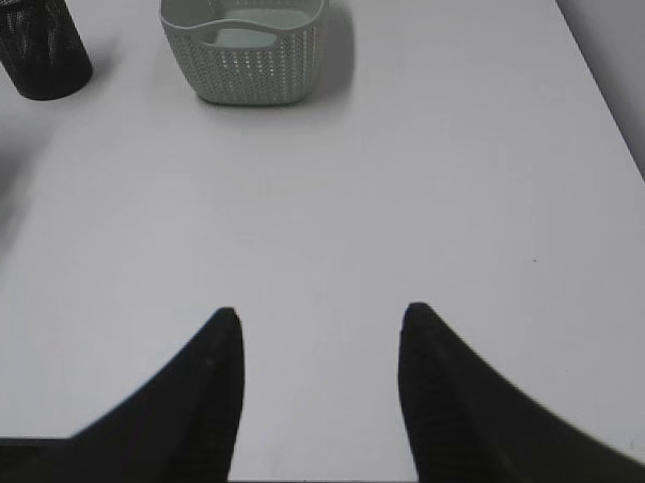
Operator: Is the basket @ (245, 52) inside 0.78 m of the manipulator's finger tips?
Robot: yes
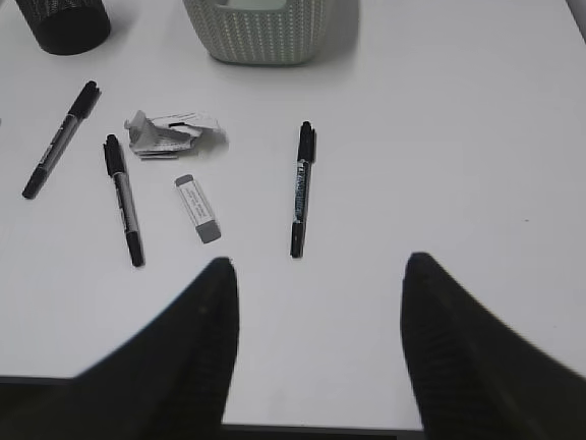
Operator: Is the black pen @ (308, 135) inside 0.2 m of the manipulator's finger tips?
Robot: no
